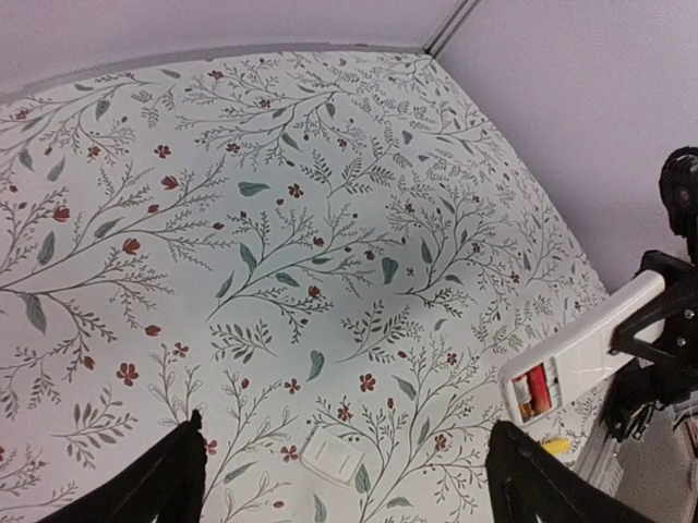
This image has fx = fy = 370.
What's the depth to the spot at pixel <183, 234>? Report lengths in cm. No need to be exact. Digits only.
30
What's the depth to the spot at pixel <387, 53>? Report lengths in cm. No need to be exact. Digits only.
62
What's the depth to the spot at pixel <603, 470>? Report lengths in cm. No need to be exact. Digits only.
39
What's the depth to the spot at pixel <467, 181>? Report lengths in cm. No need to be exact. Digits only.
52
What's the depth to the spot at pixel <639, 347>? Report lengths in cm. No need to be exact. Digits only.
18
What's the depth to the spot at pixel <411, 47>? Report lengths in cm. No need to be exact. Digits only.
70
